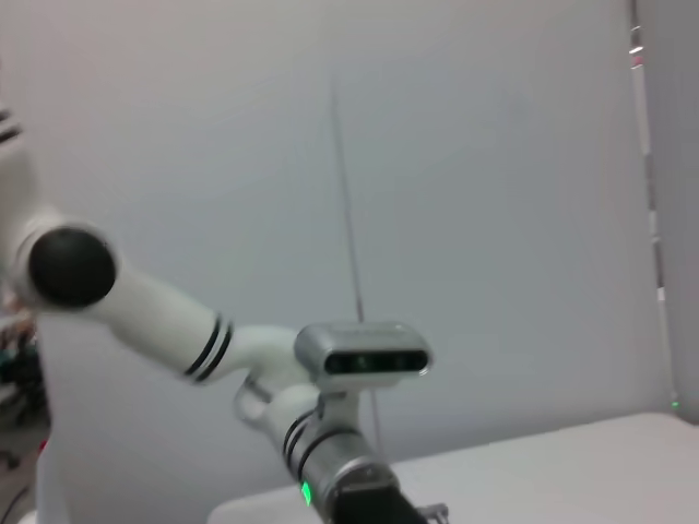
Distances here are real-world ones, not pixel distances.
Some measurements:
the point at (522, 199) / the point at (33, 419) distance = 4358 millimeters.
true distance the point at (68, 173) to the point at (355, 31) = 424 millimeters.
the point at (522, 199) depth = 927 millimeters.
which farther the point at (33, 419) or the point at (68, 173) = The point at (33, 419).
the point at (355, 31) distance to camera = 897 millimeters.
